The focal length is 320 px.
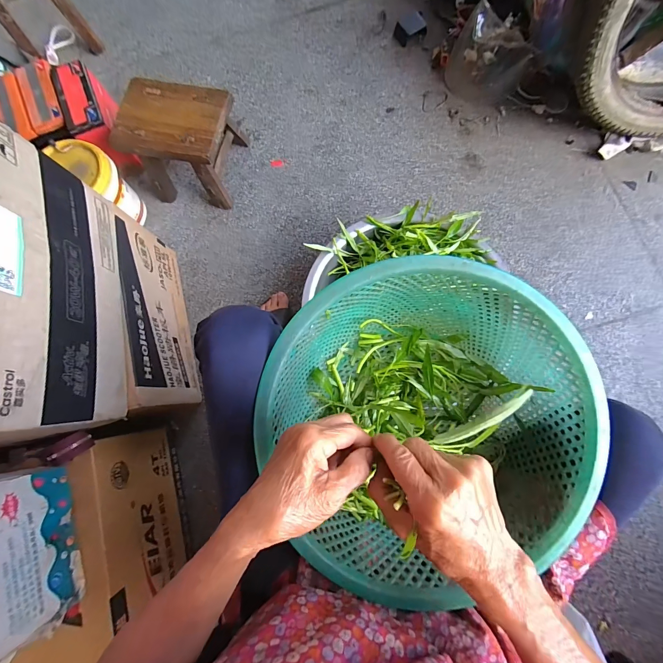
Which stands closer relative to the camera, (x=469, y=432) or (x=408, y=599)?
(x=469, y=432)

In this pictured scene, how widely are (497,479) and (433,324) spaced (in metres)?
0.213

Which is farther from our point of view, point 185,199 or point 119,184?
point 185,199

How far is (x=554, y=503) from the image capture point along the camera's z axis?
0.345 metres

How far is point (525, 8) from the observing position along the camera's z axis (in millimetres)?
859

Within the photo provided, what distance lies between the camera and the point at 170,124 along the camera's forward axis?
716 millimetres

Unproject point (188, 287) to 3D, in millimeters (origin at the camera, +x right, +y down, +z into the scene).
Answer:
(-362, -111, 820)

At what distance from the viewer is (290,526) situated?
0.232 metres

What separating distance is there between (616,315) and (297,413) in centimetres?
81.4

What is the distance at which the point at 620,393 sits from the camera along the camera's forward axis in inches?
29.19

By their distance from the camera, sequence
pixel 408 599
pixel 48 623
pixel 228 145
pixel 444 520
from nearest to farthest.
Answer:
pixel 444 520 < pixel 408 599 < pixel 48 623 < pixel 228 145

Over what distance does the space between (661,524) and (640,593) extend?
14.8 cm

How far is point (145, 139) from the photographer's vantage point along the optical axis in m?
0.711

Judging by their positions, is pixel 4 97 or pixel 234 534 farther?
pixel 4 97

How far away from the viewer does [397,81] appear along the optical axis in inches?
36.42

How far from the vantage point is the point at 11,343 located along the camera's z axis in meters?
0.357

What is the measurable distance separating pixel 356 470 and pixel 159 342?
1.773ft

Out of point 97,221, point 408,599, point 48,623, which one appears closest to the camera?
point 408,599

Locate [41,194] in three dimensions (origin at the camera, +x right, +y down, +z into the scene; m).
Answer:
(-0.403, -0.190, 0.450)

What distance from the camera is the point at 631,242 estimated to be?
80.9cm

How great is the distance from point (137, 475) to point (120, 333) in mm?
266

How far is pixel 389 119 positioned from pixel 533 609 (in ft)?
3.416

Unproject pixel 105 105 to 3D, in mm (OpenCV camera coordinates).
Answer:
(-572, -572, 820)
